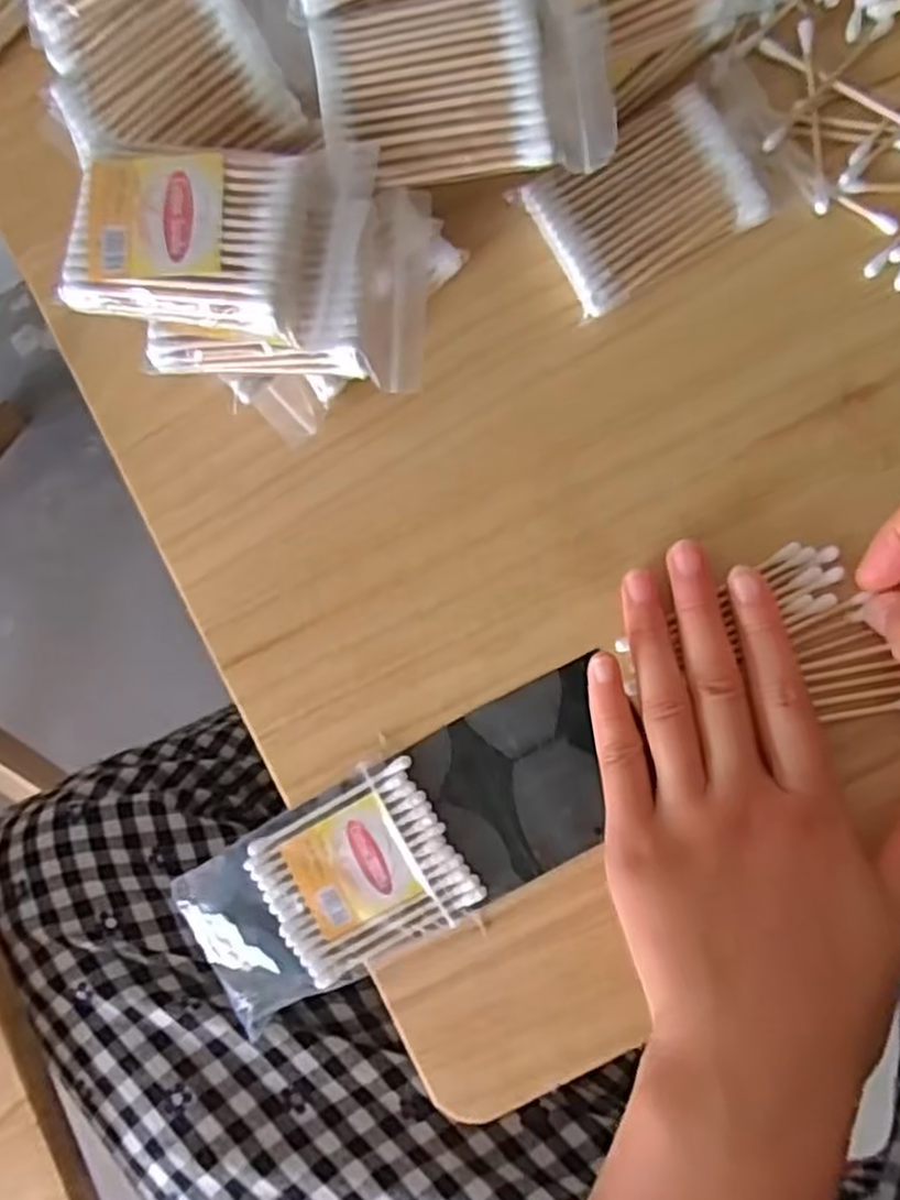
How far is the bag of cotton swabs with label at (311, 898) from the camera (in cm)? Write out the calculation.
Edges: (207, 963), (443, 824)
Physical span ≈ 10.0 cm
Apparent span = √((443 − 207)² + (963 − 824)²) = 274 px
Focal length ≈ 830 px
Depth = focal length × physical span / apparent span = 830 × 10.0 / 274 = 30.3 cm
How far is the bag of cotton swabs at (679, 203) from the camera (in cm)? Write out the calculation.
Edges: (548, 248), (779, 115)
Physical span ≈ 9.6 cm
Apparent span = √((779 − 548)² + (248 − 115)²) = 267 px
Depth = focal length × physical span / apparent span = 830 × 9.6 / 267 = 29.8 cm
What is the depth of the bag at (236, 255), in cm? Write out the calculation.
Edges: (66, 246), (356, 244)
Physical span ≈ 9.0 cm
Apparent span = √((356 − 66)² + (246 − 244)²) = 290 px
Depth = focal length × physical span / apparent span = 830 × 9.0 / 290 = 25.8 cm
